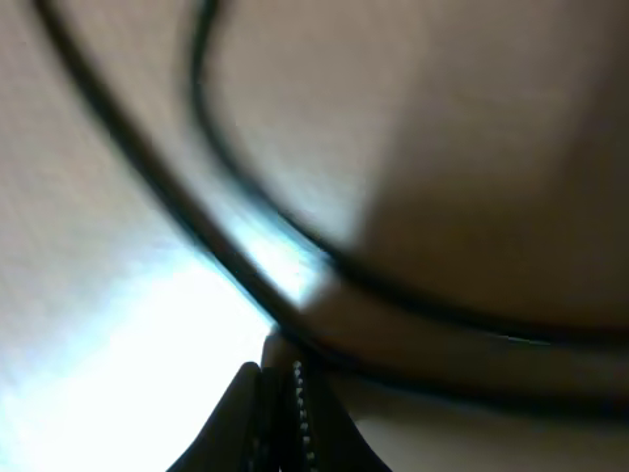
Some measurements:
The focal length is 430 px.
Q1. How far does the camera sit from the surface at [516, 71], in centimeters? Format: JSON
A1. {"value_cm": 7.8}

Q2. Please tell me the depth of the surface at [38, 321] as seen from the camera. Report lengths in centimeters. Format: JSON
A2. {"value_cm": 10.9}

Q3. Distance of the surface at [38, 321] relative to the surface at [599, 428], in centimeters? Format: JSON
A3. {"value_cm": 13.3}

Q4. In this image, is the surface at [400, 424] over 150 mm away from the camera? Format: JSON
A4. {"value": false}

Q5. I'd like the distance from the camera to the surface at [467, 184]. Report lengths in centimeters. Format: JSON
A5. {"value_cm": 8.3}

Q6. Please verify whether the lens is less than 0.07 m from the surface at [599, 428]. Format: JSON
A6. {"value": false}

